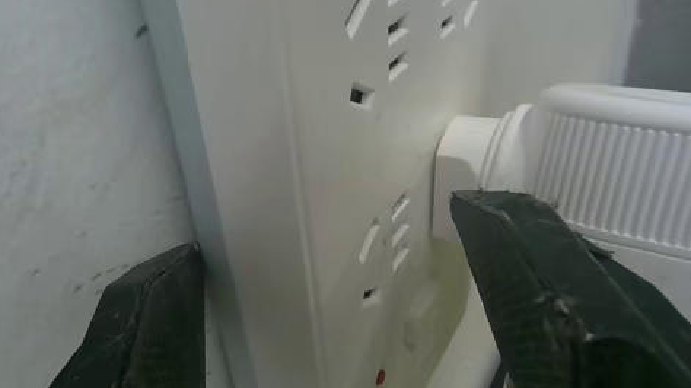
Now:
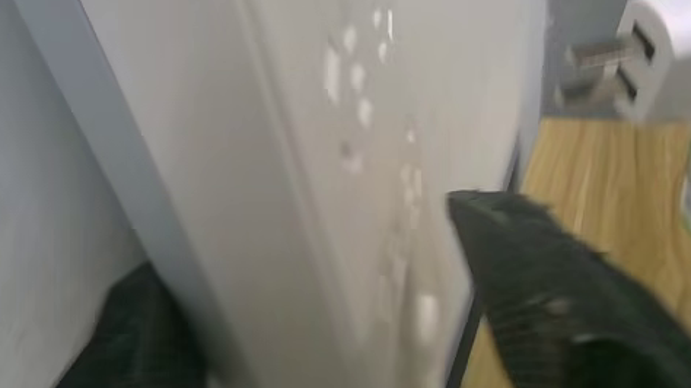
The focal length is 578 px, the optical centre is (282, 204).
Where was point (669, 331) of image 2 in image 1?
on the gripper
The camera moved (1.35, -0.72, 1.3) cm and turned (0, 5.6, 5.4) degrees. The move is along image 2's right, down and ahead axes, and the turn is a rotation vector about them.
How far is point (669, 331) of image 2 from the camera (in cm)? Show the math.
Match in image 1: it moves with the camera, so can't triangulate
Estimated depth ≈ 6.3 cm
